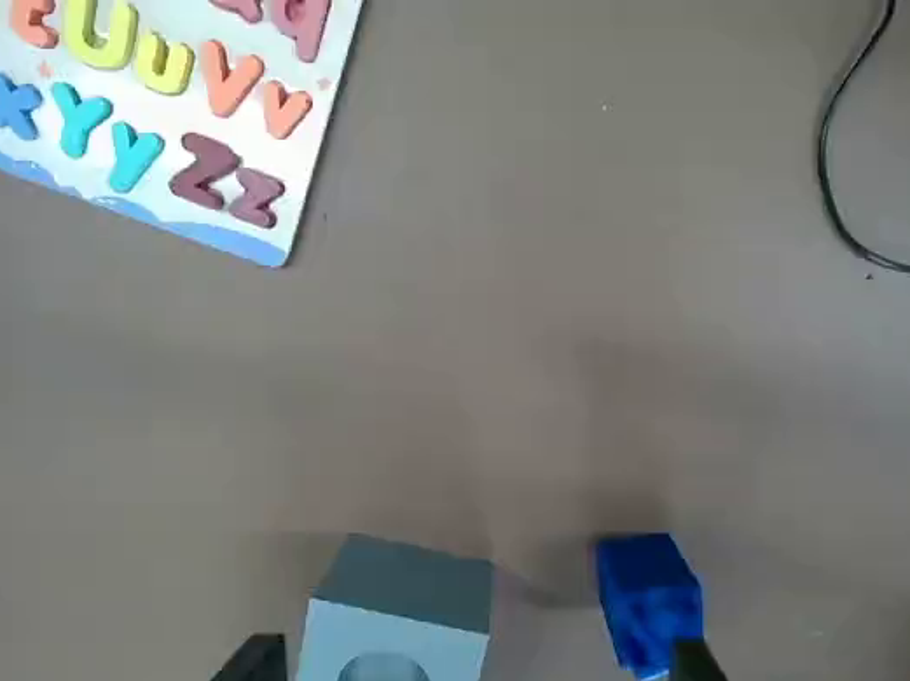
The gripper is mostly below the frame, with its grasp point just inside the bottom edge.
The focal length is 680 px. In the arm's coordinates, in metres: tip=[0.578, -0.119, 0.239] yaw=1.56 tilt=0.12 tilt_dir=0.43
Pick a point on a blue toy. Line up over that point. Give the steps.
Blue toy: at (648, 585)
Going straight down, the gripper lands at: (489, 420)
Error right in the picture ≈ 0.083 m
Error up in the picture ≈ -0.078 m
Picture right, in the arm's axes = (cos(yaw), sin(yaw)) = (cos(1.56), sin(1.56)) = (0.011, 1.000)
Picture up, in the arm's axes = (-sin(yaw), cos(yaw)) = (-1.000, 0.011)
Move = error right × picture right + error up × picture up = 0.083 × (0.011, 1.000) + (-0.078) × (-1.000, 0.011) = (0.079, 0.082) m
New position = tip + move = (0.578, -0.119) + (0.079, 0.082) = (0.657, -0.037) m
Distance to move = √(0.079² + 0.082²) = 0.114 m
Lined up to begin with (within 0.02 m)? 0.114 ≥ 0.02, so no
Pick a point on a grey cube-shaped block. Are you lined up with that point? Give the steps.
Grey cube-shaped block: at (400, 612)
Going straight down, the gripper lands at: (489, 420)
Error right in the picture ≈ -0.045 m
Error up in the picture ≈ -0.081 m
Picture right, in the arm's axes = (cos(yaw), sin(yaw)) = (cos(1.56), sin(1.56)) = (0.011, 1.000)
Picture up, in the arm's axes = (-sin(yaw), cos(yaw)) = (-1.000, 0.011)
Move = error right × picture right + error up × picture up = -0.045 × (0.011, 1.000) + (-0.081) × (-1.000, 0.011) = (0.081, -0.046) m
New position = tip + move = (0.578, -0.119) + (0.081, -0.046) = (0.659, -0.165) m
Distance to move = √(0.081² + (-0.046)²) = 0.093 m
Lined up (within 0.02 m)? 0.093 ≥ 0.02, so no
